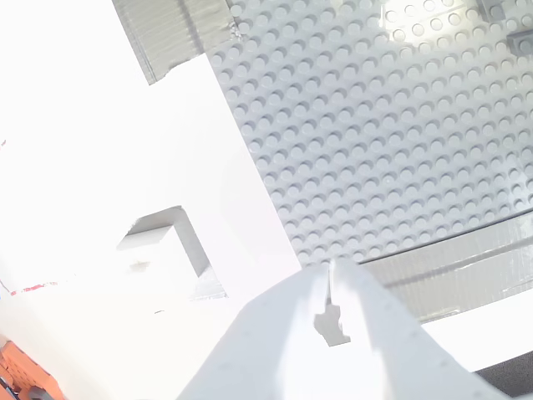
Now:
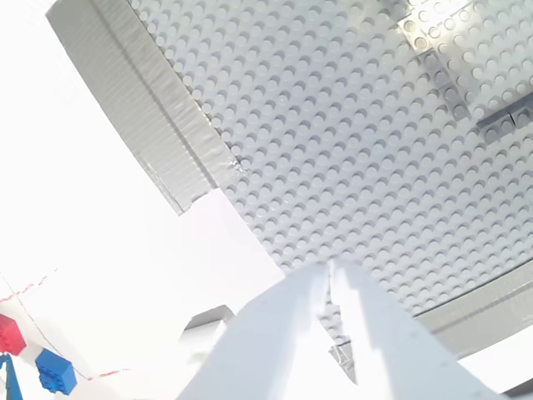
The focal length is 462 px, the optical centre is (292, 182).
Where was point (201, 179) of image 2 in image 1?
[187, 42]
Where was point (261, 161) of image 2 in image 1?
[262, 26]
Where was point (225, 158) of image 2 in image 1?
[222, 18]
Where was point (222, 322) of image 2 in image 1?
[173, 228]
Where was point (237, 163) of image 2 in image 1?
[234, 25]
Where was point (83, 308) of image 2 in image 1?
[18, 200]
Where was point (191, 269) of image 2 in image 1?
[149, 155]
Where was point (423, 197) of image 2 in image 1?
[441, 102]
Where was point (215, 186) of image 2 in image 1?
[202, 51]
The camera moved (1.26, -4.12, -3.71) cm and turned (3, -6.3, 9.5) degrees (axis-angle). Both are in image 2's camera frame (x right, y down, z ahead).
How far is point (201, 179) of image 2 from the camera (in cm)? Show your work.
In image 1: (187, 42)
Lens distortion: too large to triangulate
Depth ≈ 22.3 cm
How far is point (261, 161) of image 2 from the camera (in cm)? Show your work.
In image 1: (262, 26)
Lens distortion: too large to triangulate
Depth ≈ 21.2 cm
